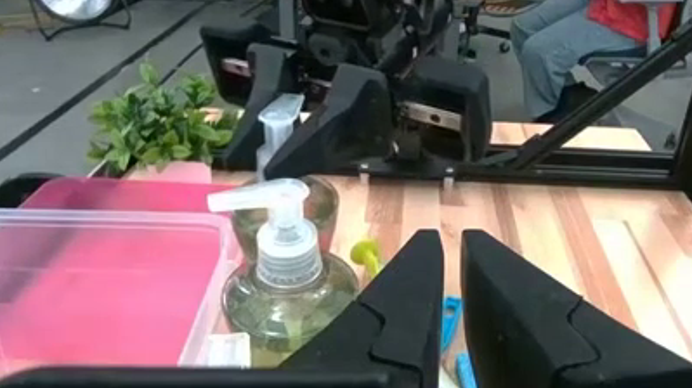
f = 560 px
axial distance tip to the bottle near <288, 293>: 0.102 meters
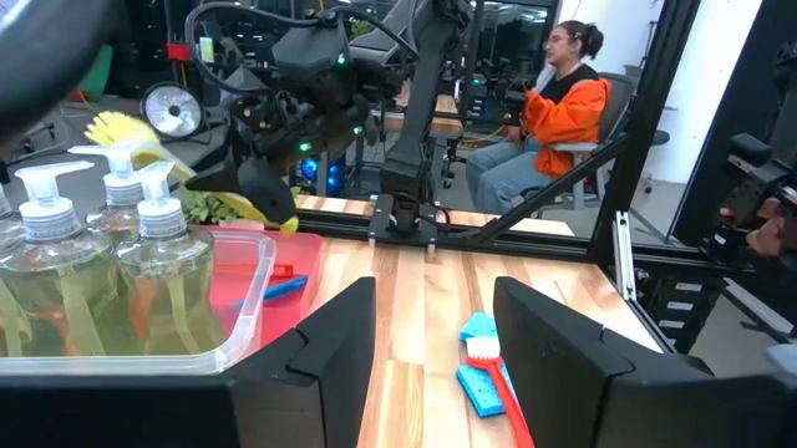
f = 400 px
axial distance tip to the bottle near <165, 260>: 0.131 meters
